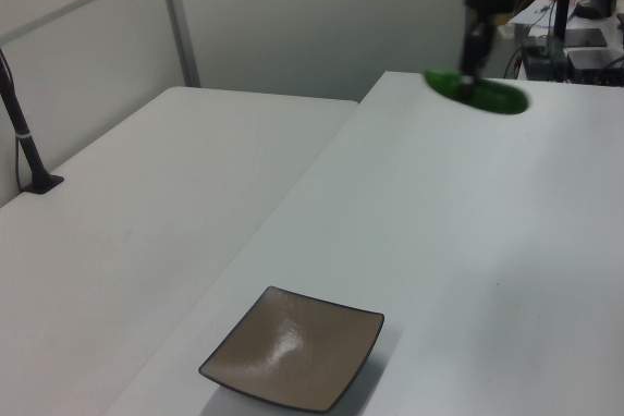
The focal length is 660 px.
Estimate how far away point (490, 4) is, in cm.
91.9
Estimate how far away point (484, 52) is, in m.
0.957
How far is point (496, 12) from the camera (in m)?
0.924
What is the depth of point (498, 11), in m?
0.923
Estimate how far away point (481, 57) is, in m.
0.959
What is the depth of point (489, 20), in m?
0.933
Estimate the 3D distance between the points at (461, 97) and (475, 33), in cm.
10.4
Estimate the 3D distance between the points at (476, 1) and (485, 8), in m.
0.016
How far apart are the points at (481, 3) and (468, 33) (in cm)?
4.7
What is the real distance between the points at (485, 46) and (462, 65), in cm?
4.6
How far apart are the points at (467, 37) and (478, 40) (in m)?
0.016
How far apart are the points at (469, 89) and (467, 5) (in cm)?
11.8
